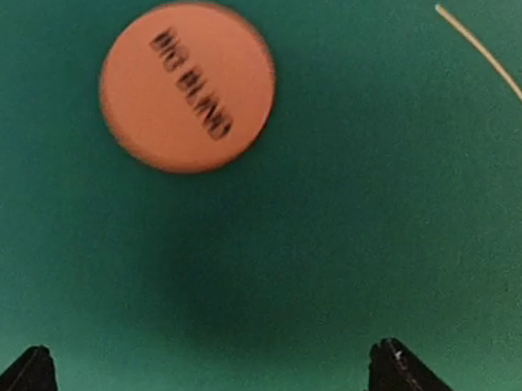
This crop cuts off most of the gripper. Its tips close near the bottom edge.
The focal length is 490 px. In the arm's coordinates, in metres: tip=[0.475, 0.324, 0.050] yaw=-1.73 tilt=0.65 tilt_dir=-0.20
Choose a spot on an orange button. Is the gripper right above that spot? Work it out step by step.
Orange button: pixel (187, 72)
Where the gripper would land: (210, 334)
Offset right in the image ~ -0.006 m
Offset up in the image ~ 0.075 m
Image right, in the arm's axes = (cos(yaw), sin(yaw)) = (cos(-1.73), sin(-1.73)) = (-0.159, -0.987)
Image up, in the arm's axes = (-sin(yaw), cos(yaw)) = (0.987, -0.159)
Move = offset right * image right + offset up * image up = -0.006 * (-0.159, -0.987) + 0.075 * (0.987, -0.159) = (0.075, -0.006) m
Goal = tip + move = (0.475, 0.324) + (0.075, -0.006) = (0.550, 0.318) m
Length of the move = sqrt(0.075**2 + (-0.006)**2) = 0.075 m
Lined up (within 0.02 m)? 0.075 >= 0.02, so no
